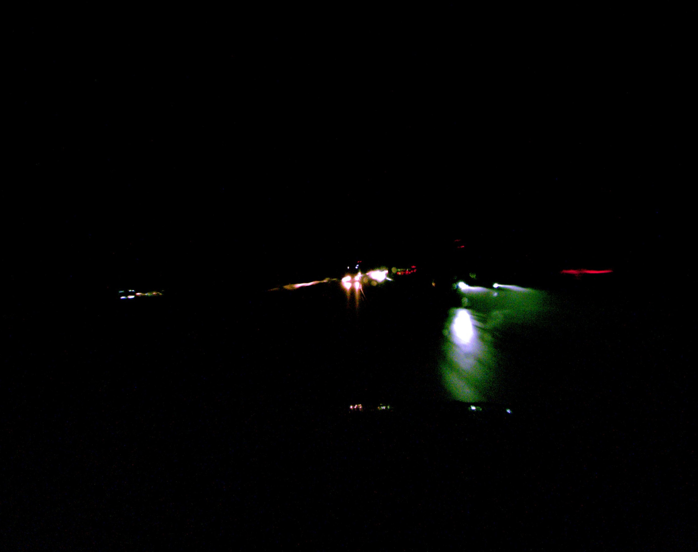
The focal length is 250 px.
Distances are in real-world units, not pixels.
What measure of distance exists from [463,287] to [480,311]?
426 centimetres

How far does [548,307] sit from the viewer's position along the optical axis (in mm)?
11106

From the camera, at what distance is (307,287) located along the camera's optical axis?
114ft

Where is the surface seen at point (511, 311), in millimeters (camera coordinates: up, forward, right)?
(-1362, 10228, 6723)

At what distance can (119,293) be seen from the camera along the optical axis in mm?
24591

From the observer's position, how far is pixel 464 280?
15.5 m

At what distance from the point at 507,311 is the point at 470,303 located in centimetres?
284

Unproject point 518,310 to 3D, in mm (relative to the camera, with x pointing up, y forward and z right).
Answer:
(-1376, 10774, 7395)

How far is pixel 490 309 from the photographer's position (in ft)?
35.7

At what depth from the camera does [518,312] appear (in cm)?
1006

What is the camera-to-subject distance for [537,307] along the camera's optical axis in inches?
447

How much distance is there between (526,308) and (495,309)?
1.79 m

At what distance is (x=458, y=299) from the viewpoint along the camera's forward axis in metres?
14.8

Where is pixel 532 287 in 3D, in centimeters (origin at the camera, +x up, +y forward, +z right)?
(-46, 1328, 989)

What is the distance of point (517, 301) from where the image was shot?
1429 cm
